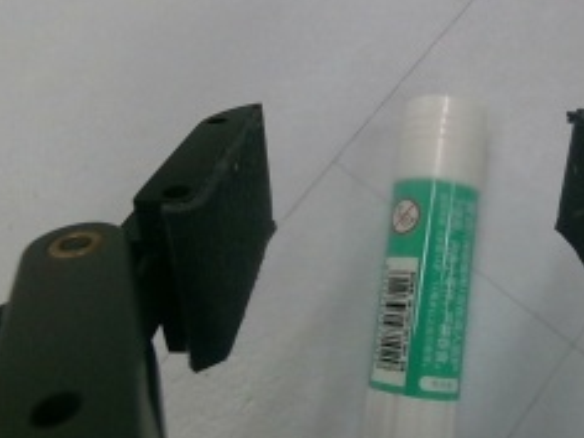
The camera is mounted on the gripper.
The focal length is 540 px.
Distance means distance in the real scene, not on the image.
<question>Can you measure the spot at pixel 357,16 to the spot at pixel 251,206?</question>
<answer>Approx. 11.0 centimeters</answer>
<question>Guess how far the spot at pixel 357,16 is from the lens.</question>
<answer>Approx. 18.2 centimeters</answer>
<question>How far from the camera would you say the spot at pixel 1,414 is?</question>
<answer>Approx. 5.8 centimeters</answer>
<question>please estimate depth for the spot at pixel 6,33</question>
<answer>Approx. 20.5 centimeters</answer>
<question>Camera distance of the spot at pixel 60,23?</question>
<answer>Approx. 20.2 centimeters</answer>
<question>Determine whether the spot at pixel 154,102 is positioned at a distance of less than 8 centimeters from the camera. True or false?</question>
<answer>False</answer>
